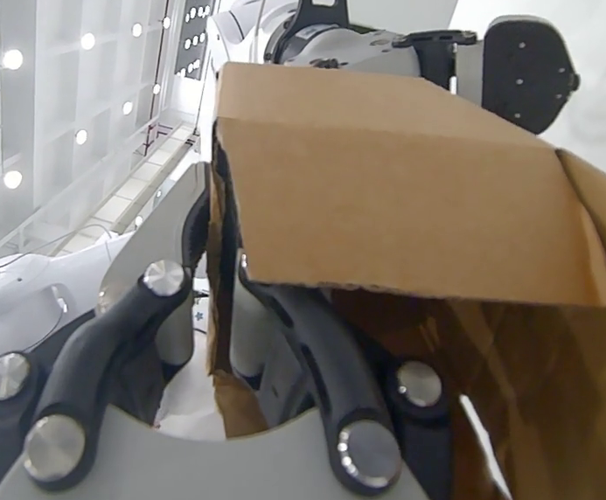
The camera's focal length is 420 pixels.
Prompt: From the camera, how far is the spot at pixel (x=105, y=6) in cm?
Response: 481.1 cm.

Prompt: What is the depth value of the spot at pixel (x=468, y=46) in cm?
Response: 20.7 cm.

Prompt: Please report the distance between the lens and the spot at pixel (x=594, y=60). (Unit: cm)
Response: 28.2 cm.

